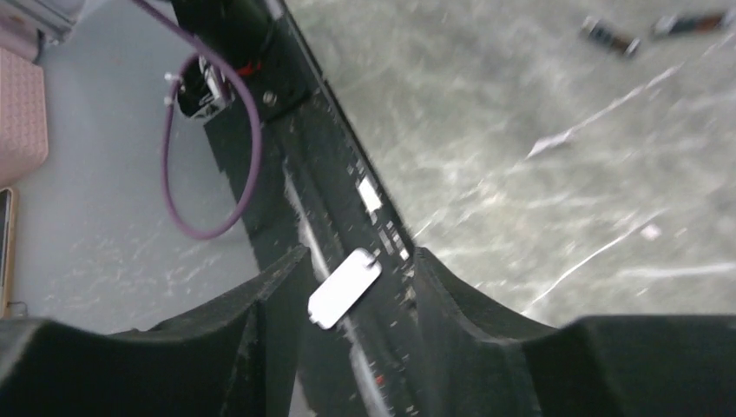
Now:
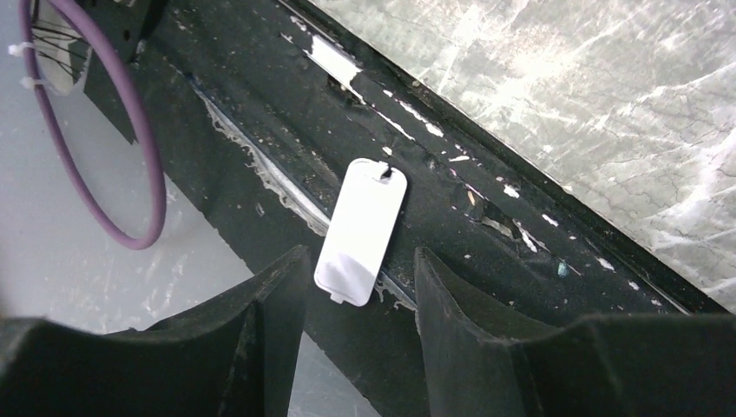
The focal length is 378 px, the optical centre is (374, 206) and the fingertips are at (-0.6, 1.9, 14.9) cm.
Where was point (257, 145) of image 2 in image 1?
[305, 215]
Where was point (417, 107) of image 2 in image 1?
[402, 238]
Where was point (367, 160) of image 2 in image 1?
[365, 250]
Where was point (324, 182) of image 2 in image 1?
[334, 252]
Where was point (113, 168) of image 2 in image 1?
[196, 180]
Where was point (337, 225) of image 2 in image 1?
[332, 279]
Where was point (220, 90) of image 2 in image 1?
[296, 175]
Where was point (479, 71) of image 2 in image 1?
[437, 237]
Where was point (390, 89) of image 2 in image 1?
[392, 224]
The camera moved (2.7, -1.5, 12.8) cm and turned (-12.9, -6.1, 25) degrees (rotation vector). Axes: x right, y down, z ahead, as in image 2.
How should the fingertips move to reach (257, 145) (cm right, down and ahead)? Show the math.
In image 1: (305, 215)
Lens distortion: small
Without the rotation = (305, 215) rotated by (12.9, 6.1, -25) degrees = (336, 152)
Parallax in x = 336 - 257 = 79 px
Pixels from centre = 336 - 374 = -38 px
Depth = (focal length × move right - pixels from centre × move ahead) / parallax = (378 × 2.7 - (-38) × 12.8) / 79 = (1020.6 - (-486.4)) / 79 = 1507 / 79 = 19.1 cm
Right of the camera = (x - centre x) × depth / focal length = (257 - 374) × 19.1 / 378 = -5.9 cm
Down from the camera = (y - centre y) × depth / focal length = (145 - 206) × 19.1 / 378 = -3.1 cm
From the fingertips = (right, down, depth) - fingertips = (-5.9, -3.1, 19.1) - (-0.6, 1.9, 14.9) = (-5.3, -5.0, 4.2) cm
Is that point where the fingertips would close? no
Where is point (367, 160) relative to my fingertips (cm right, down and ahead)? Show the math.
In image 1: (365, 250)
Lens distortion: small
Without the rotation = (365, 250) rotated by (12.9, 6.1, -25) degrees = (405, 158)
Parallax in x = 405 - 367 = 38 px
Pixels from centre = 405 - 374 = 31 px
Depth = (focal length × move right - pixels from centre × move ahead) / parallax = (378 × 2.7 - 31 × 12.8) / 38 = (1020.6 - 396.8) / 38 = 623.8 / 38 = 16.4 cm
Right of the camera = (x - centre x) × depth / focal length = (367 - 374) × 16.4 / 378 = -0.3 cm
Down from the camera = (y - centre y) × depth / focal length = (160 - 206) × 16.4 / 378 = -2.0 cm
From the fingertips = (right, down, depth) - fingertips = (-0.3, -2.0, 16.4) - (-0.6, 1.9, 14.9) = (0.3, -3.9, 1.5) cm
Is that point where the fingertips would close? no
